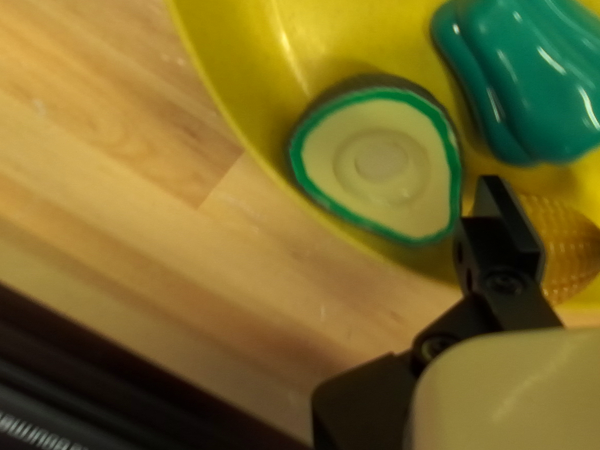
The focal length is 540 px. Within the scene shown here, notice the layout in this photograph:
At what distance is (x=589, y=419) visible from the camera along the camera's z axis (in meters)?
0.063

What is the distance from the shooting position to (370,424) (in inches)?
3.56

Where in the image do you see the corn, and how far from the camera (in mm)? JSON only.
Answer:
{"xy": [569, 242], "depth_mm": 147}

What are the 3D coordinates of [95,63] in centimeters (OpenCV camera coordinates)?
(-6.5, -5.2, 17.7)

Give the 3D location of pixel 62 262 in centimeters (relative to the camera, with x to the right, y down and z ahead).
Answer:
(-10.0, 1.6, 23.7)

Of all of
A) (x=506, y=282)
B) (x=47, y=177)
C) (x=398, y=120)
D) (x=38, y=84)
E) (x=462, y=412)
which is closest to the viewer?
(x=462, y=412)

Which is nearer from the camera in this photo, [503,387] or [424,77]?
[503,387]

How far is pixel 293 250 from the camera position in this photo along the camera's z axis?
0.216 metres

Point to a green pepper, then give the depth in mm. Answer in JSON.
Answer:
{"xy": [541, 62], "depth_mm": 134}

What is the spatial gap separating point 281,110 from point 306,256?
0.232 ft

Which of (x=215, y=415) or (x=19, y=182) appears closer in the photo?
(x=19, y=182)

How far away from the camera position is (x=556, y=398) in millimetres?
66

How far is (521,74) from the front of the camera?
13.6cm

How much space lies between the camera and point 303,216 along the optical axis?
0.670 feet

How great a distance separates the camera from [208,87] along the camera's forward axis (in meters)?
0.147

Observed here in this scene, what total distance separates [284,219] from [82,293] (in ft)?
0.342

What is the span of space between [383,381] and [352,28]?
4.03 inches

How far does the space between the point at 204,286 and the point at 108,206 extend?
2.02 inches

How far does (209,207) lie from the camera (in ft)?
0.682
